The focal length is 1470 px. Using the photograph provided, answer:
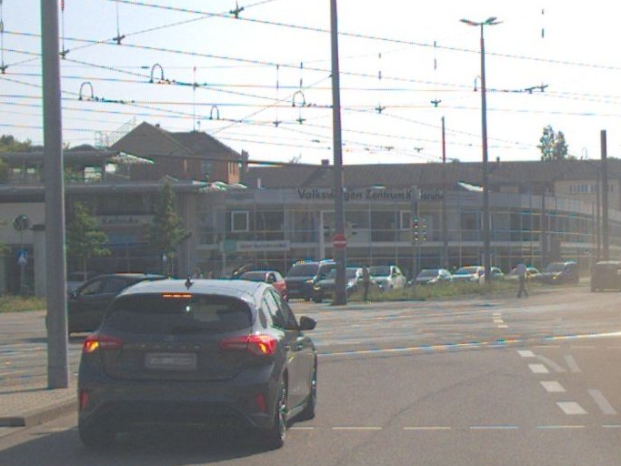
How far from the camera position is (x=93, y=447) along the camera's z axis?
1280 centimetres

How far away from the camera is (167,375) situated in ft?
40.1

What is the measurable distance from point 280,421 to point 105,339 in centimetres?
159

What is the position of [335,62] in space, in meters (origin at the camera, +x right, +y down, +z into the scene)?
(1.02, -6.58, 59.76)

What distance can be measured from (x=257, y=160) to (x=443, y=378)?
40139mm

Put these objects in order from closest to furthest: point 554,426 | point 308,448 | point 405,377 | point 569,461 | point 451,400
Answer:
point 569,461 → point 308,448 → point 554,426 → point 451,400 → point 405,377

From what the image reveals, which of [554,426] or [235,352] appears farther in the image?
[554,426]

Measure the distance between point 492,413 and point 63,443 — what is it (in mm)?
5109

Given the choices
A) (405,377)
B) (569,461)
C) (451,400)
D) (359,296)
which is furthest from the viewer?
(359,296)

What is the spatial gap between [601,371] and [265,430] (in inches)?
418

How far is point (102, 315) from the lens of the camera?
1247 cm

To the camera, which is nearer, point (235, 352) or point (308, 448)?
point (235, 352)

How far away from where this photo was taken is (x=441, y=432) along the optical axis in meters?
14.4

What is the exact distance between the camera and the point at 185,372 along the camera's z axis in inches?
477

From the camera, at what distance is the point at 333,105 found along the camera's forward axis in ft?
196

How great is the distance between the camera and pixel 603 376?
21.1 m

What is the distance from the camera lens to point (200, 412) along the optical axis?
12099 millimetres

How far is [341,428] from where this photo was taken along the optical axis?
48.3 feet

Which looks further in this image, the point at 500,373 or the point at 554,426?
the point at 500,373

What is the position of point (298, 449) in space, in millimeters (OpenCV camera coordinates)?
(-102, 1814, 13008)

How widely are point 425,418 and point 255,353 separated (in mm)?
3952

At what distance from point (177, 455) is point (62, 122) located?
6787mm

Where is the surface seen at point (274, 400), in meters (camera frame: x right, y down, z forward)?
(-0.30, 1.32, 12.25)
